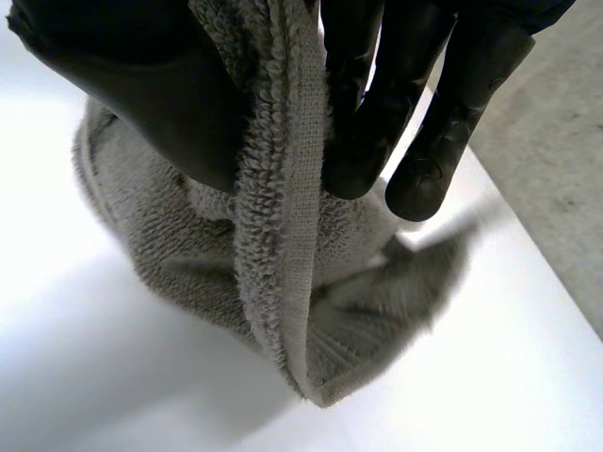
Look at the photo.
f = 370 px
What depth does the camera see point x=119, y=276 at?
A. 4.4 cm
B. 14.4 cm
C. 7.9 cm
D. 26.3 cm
D
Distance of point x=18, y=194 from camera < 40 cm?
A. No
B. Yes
B
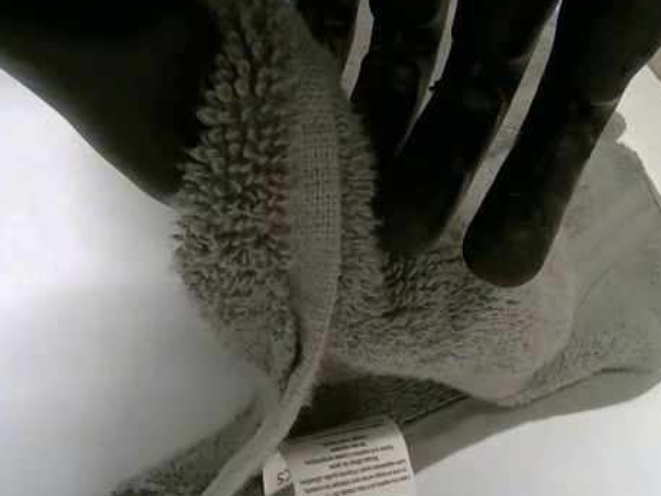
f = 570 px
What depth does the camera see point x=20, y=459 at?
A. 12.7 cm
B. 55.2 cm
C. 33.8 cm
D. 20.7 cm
D
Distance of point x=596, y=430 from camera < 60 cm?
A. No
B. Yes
B
